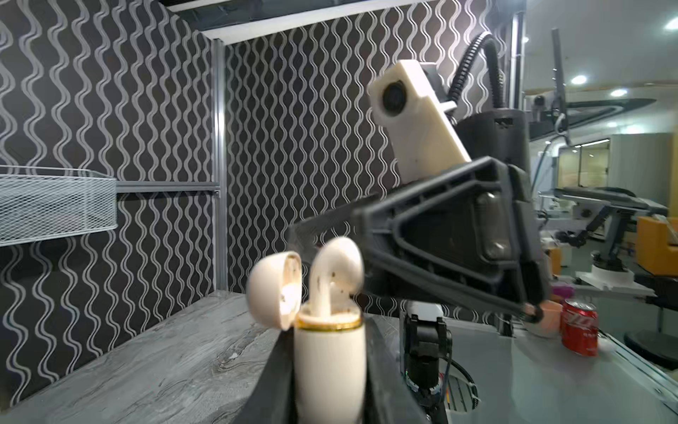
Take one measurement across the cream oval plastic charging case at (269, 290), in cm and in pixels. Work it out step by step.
Physical span ≈ 1.8 cm
Opposite edges: (245, 290), (301, 290)
Apparent span = 301 - 245 = 56 px
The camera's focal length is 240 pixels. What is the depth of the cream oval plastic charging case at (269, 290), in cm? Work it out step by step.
Distance = focal length × physical span / apparent span = 240 × 1.8 / 56 = 7.7 cm
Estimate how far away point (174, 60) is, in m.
0.806
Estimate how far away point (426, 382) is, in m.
0.460
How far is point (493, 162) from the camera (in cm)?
11.6
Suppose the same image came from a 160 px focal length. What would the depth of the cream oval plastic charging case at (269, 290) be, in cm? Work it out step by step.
Distance = focal length × physical span / apparent span = 160 × 1.8 / 56 = 5.1 cm
